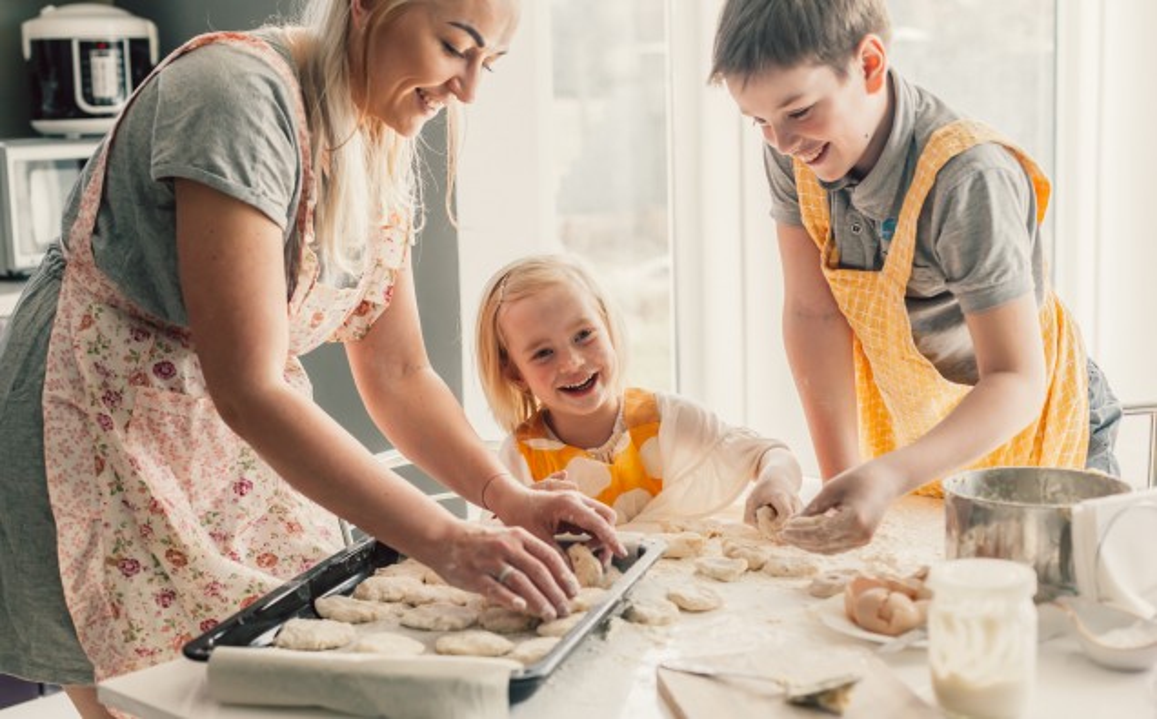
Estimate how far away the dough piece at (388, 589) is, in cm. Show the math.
Opposite edges: (355, 589), (419, 588)
Real size ≈ 6.1 cm
Size in the image = √((419 − 355)² + (589 − 588)²) = 64 px
Focal length ≈ 1370 px
Depth = focal length × real size ÷ size in the image = 1370 × 6.1 ÷ 64 = 130.6 cm
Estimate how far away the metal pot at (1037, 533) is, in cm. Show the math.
Opposite edges: (943, 491), (1130, 491)
Real size ≈ 15.7 cm
Size in the image = 1130 − 943 = 187 px
Depth = focal length × real size ÷ size in the image = 1370 × 15.7 ÷ 187 = 115.0 cm
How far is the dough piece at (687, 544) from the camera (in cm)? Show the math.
Opposite edges: (666, 544), (707, 543)
Real size ≈ 4.4 cm
Size in the image = √((707 − 666)² + (544 − 543)²) = 41 px
Depth = focal length × real size ÷ size in the image = 1370 × 4.4 ÷ 41 = 147.0 cm
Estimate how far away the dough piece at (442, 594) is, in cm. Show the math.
Opposite edges: (404, 600), (481, 599)
Real size ≈ 7.3 cm
Size in the image = √((481 − 404)² + (600 − 599)²) = 77 px
Depth = focal length × real size ÷ size in the image = 1370 × 7.3 ÷ 77 = 129.9 cm
